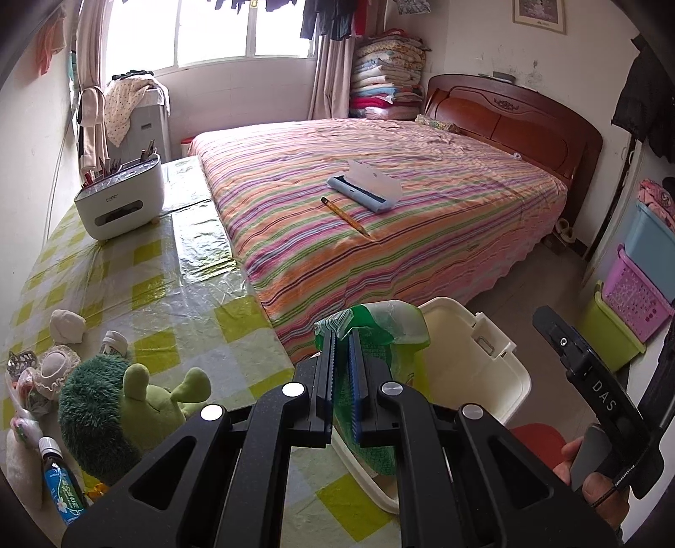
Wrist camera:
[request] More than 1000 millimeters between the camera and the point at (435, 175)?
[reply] no
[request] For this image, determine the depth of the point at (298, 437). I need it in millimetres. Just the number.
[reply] 65
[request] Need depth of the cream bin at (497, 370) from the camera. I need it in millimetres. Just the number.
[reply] 260
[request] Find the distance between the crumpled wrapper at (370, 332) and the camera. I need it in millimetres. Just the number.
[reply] 131
